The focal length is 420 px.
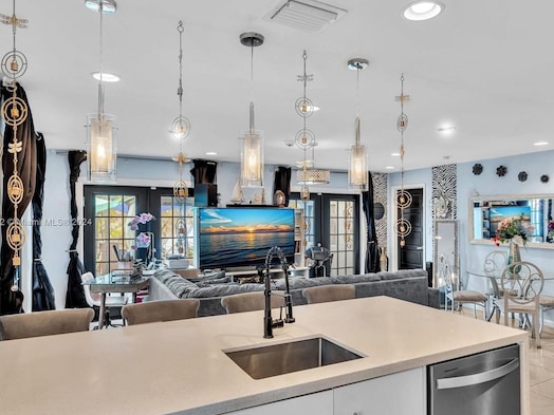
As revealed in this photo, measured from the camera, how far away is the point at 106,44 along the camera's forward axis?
2.31 m

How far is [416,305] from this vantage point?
2.62 metres

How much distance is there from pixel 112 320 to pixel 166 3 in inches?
203

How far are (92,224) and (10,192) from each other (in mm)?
4500

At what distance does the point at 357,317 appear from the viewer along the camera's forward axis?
7.59ft

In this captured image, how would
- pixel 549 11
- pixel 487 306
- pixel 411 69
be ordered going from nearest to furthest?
pixel 549 11 → pixel 411 69 → pixel 487 306

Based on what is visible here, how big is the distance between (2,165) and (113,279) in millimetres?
1903

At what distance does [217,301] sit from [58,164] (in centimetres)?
395

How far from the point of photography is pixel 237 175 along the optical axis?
7.16 m

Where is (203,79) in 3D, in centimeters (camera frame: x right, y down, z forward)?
(-49, -86, 287)

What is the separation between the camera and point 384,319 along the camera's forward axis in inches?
88.3

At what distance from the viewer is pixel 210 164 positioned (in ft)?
22.5

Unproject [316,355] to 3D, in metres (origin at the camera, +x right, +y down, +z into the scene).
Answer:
(0.19, 0.72, 2.00)

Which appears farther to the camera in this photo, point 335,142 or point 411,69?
point 335,142

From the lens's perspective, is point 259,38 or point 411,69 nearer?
point 259,38

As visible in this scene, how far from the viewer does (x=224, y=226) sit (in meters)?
6.79

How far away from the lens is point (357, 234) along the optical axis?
27.6 ft

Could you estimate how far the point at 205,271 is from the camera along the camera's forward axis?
258 inches

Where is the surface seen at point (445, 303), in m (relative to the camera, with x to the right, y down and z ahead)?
(2.60, 1.48, 6.26)

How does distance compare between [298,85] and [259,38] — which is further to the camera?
[298,85]

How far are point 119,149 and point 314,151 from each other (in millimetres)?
2617

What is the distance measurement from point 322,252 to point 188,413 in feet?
15.3

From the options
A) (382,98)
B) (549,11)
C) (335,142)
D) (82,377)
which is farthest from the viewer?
(335,142)
